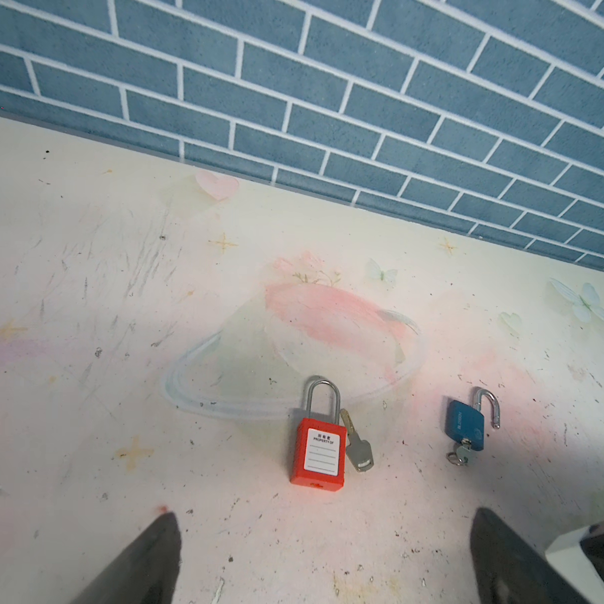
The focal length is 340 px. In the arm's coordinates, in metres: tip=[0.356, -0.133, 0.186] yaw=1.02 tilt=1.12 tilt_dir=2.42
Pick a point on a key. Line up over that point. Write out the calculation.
Key: pixel (357, 447)
Spot straight below the gripper: (232, 568)
Gap right in the image: about 0.096 m
Gap up in the image: about 0.082 m
Image right, in the arm's axes = (cos(yaw), sin(yaw)) = (cos(1.02), sin(1.02)) = (0.523, 0.852)
Image up, in the arm's axes = (-sin(yaw), cos(yaw)) = (-0.852, 0.523)
Move = gap right * image right + gap up * image up = 0.096 * (0.523, 0.852) + 0.082 * (-0.852, 0.523) = (-0.020, 0.125) m
Target = tip + move = (0.356, -0.133) + (-0.020, 0.125) = (0.336, -0.008) m
Distance to move = sqrt((-0.020)^2 + 0.125^2) = 0.127 m
Already lined up (within 0.02 m)? 0.127 >= 0.02, so no
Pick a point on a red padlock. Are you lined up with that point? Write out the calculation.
Red padlock: pixel (320, 437)
Spot straight below the gripper: (232, 568)
Gap right in the image: about 0.055 m
Gap up in the image: about 0.081 m
Image right, in the arm's axes = (cos(yaw), sin(yaw)) = (cos(1.02), sin(1.02)) = (0.523, 0.852)
Image up, in the arm's axes = (-sin(yaw), cos(yaw)) = (-0.852, 0.523)
Move = gap right * image right + gap up * image up = 0.055 * (0.523, 0.852) + 0.081 * (-0.852, 0.523) = (-0.040, 0.089) m
Target = tip + move = (0.356, -0.133) + (-0.040, 0.089) = (0.316, -0.044) m
Distance to move = sqrt((-0.040)^2 + 0.089^2) = 0.098 m
Lined up (within 0.02 m)? 0.098 >= 0.02, so no
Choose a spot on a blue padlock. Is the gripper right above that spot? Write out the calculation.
Blue padlock: pixel (464, 418)
Spot straight below the gripper: (232, 568)
Gap right in the image: about 0.208 m
Gap up in the image: about 0.115 m
Image right, in the arm's axes = (cos(yaw), sin(yaw)) = (cos(1.02), sin(1.02)) = (0.523, 0.852)
Image up, in the arm's axes = (-sin(yaw), cos(yaw)) = (-0.852, 0.523)
Move = gap right * image right + gap up * image up = 0.208 * (0.523, 0.852) + 0.115 * (-0.852, 0.523) = (0.011, 0.237) m
Target = tip + move = (0.356, -0.133) + (0.011, 0.237) = (0.367, 0.104) m
Distance to move = sqrt(0.011^2 + 0.237^2) = 0.237 m
Lined up (within 0.02 m)? 0.237 >= 0.02, so no
